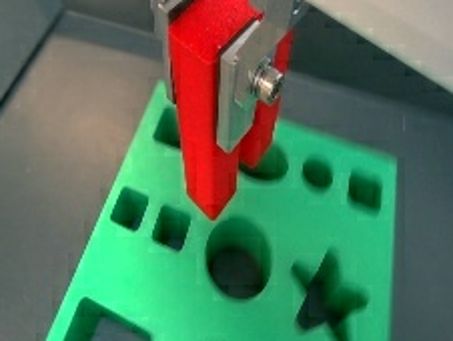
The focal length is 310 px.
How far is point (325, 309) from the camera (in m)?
0.268
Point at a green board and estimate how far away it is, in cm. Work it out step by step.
Location: (269, 307)
Edges: (88, 246), (389, 331)
Size in the image = √((389 - 88)² + (331 - 246)²) = 313 px
Physical size ≈ 22.9 cm
Distance from the camera = focal length × physical size / size in the image = 310 × 22.9 / 313 = 22.7 cm
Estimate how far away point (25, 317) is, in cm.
28.4
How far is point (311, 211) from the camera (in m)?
0.256
